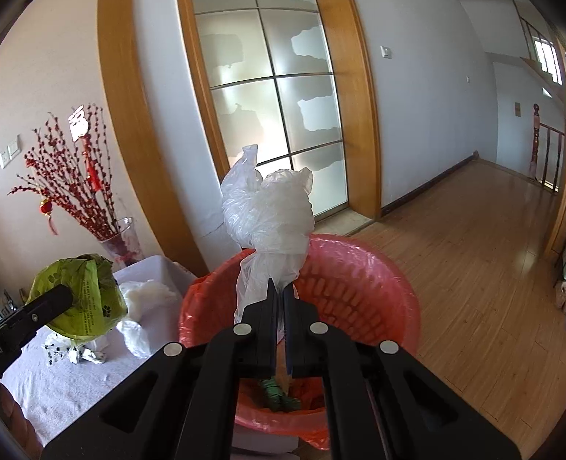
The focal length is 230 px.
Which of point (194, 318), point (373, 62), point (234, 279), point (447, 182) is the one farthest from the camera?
point (447, 182)

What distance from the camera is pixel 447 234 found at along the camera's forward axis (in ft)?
4.099

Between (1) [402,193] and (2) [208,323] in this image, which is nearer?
(2) [208,323]

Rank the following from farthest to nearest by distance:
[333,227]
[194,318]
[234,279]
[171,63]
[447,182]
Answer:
[447,182] > [333,227] > [171,63] > [234,279] > [194,318]

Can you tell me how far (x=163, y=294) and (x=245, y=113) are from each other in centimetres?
111.7

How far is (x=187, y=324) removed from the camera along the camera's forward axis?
0.239m

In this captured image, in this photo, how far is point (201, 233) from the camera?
99.0 centimetres

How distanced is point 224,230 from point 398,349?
3.371 feet

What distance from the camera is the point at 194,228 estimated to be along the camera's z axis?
0.962 meters

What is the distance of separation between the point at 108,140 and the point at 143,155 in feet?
0.580

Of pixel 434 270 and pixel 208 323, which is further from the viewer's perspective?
pixel 434 270

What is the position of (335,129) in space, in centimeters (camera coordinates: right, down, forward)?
(36.8, -70.1, 144.2)

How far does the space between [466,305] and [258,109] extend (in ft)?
5.024

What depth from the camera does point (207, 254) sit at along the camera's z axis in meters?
1.043

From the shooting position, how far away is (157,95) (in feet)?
2.167

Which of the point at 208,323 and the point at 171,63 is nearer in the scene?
the point at 208,323

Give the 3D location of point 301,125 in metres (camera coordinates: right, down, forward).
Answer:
(0.118, -0.658, 1.316)

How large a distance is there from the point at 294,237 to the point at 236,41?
1.334m

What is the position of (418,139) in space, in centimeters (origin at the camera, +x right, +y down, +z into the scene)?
(110.3, -72.8, 148.6)

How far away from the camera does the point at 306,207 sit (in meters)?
0.134

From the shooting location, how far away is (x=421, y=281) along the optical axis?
3.292 ft

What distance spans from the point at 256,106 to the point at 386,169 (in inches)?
37.87

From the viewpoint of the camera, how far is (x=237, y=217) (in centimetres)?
15.3
